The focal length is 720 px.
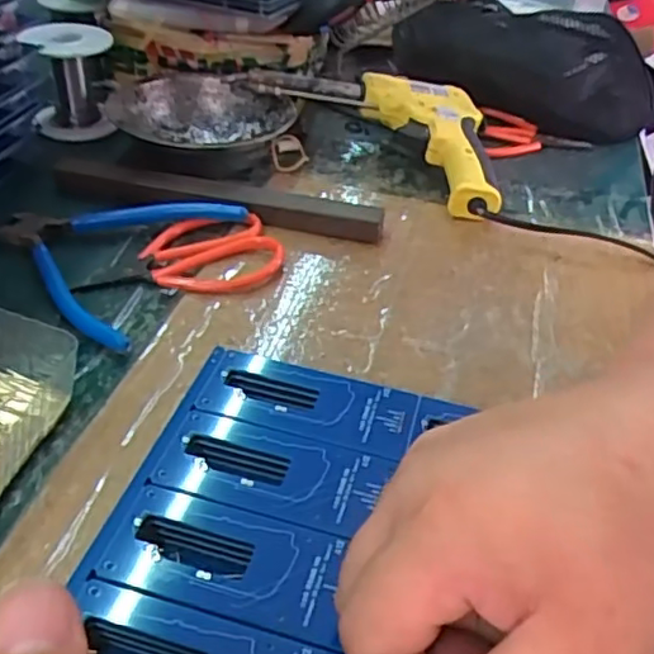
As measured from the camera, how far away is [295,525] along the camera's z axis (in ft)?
0.856

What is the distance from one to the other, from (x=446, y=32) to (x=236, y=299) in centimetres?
36.2

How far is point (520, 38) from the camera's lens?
2.062 ft

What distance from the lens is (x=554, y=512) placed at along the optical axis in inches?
6.94

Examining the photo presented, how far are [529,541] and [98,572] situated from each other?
145 mm

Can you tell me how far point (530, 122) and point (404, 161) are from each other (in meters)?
0.125

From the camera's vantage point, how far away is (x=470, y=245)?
456 millimetres

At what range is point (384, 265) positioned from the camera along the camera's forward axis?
16.64 inches

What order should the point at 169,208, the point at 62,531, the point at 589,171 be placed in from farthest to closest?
the point at 589,171 → the point at 169,208 → the point at 62,531

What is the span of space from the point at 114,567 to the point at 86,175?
0.290m

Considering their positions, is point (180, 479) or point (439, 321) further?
point (439, 321)

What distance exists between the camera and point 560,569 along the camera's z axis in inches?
6.86

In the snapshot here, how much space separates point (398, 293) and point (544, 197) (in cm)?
17.4

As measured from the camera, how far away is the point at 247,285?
0.397m

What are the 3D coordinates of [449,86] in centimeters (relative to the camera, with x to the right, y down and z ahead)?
(9.4, -18.5, 55.2)

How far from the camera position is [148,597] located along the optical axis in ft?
0.766

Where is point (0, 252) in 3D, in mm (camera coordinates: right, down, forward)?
(-188, -43, 414)

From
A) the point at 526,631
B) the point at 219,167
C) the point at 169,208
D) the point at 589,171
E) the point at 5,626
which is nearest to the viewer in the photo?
the point at 5,626

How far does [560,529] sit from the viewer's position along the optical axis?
0.575 feet

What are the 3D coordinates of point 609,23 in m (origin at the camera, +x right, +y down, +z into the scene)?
(0.236, -0.254, 0.601)

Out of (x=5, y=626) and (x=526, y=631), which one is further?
(x=526, y=631)

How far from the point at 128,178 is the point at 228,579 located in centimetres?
30.0

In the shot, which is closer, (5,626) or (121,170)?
(5,626)
